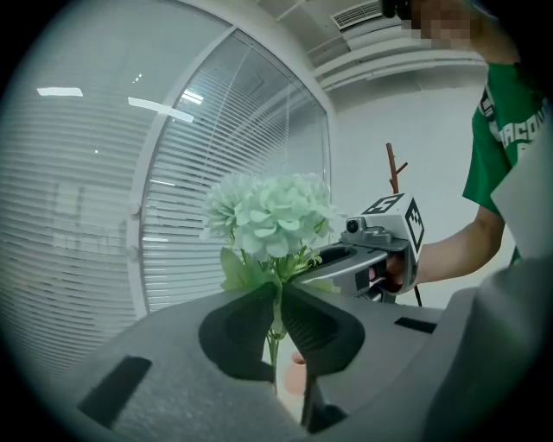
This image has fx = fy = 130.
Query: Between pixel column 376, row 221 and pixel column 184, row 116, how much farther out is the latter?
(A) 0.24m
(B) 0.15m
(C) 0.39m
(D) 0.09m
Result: B
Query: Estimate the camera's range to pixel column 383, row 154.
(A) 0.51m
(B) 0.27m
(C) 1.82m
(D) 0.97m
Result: D
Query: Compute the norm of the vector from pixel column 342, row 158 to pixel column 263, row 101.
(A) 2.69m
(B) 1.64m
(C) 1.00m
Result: C
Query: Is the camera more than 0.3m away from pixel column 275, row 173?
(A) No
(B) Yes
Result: B
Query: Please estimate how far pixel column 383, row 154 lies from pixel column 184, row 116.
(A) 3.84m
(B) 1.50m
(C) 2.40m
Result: B
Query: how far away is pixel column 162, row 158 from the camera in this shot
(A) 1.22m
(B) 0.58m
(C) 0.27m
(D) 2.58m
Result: C
